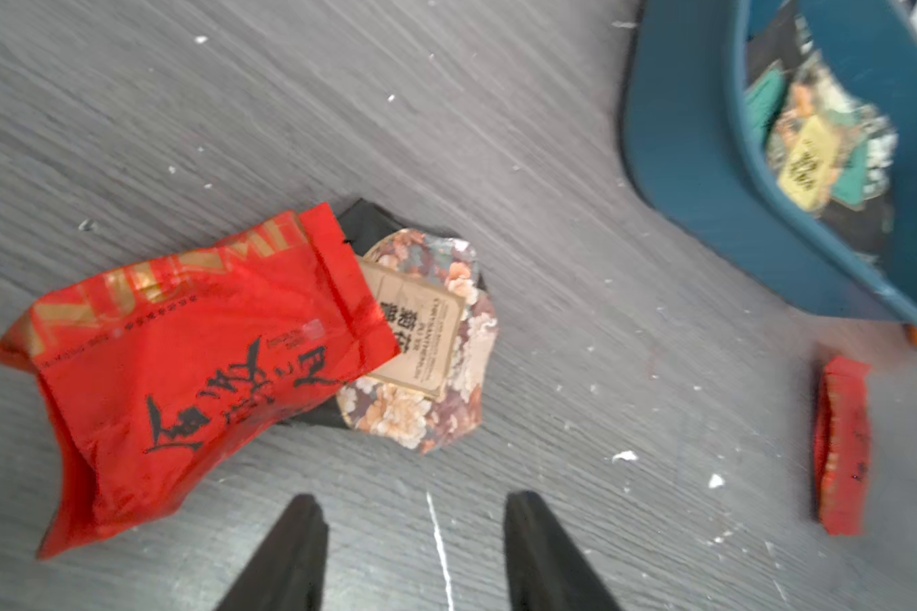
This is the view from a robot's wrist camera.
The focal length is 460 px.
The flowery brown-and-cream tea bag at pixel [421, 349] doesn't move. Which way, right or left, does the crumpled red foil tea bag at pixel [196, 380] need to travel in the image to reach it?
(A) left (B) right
(B)

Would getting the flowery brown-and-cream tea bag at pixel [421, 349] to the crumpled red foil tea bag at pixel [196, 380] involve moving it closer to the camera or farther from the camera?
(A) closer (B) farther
(A)

